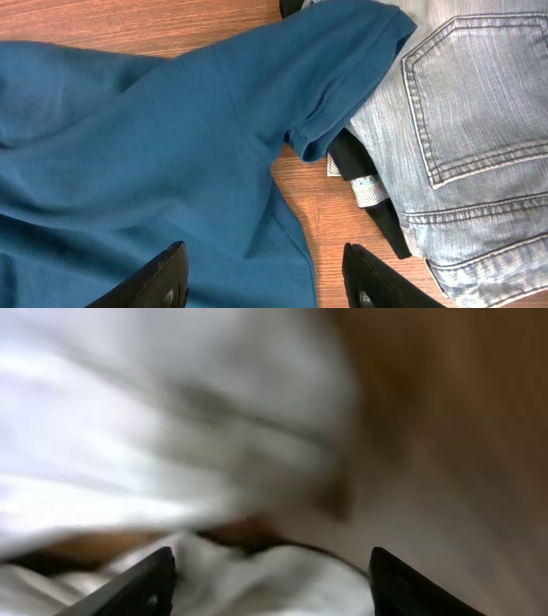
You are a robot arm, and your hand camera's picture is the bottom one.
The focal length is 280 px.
1. The white shirt @ (x=128, y=419): how far in front of the fingers, along the direction the hand points?
About 1.2 centimetres.
2. What planar nudge makes the fingers point straight at the white shirt @ (x=128, y=419)?
Left by 4.4 centimetres, up by 4.7 centimetres.
